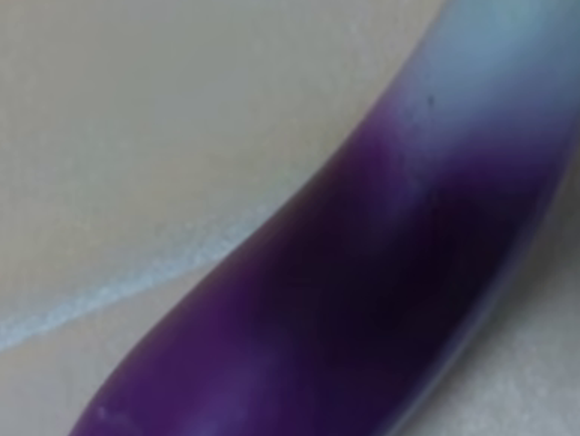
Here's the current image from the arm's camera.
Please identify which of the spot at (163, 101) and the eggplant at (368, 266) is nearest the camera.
The eggplant at (368, 266)

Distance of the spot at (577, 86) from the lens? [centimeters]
16.3 cm

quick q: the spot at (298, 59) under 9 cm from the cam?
No

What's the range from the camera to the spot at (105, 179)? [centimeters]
21.5 cm

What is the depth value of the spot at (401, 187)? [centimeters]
16.5 cm

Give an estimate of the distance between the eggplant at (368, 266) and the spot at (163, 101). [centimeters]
7.2 cm

